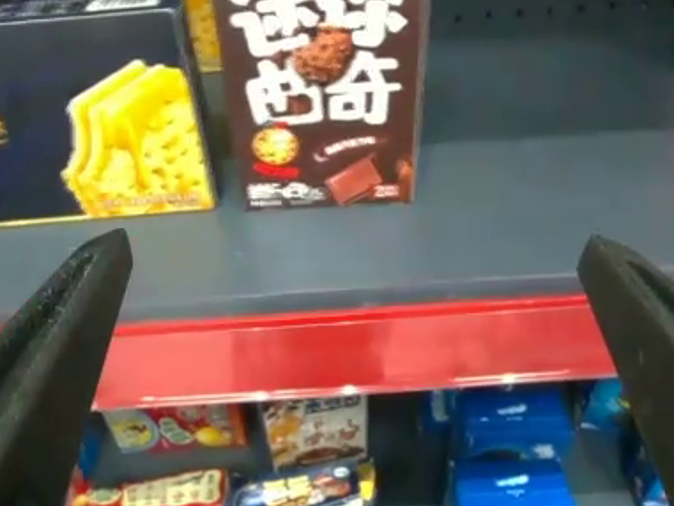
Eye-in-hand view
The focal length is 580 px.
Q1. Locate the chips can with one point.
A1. chips can not visible

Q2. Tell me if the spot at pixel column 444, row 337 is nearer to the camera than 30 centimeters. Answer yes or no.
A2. yes

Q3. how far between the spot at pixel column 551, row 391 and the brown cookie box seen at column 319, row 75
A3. about 41.2 centimeters

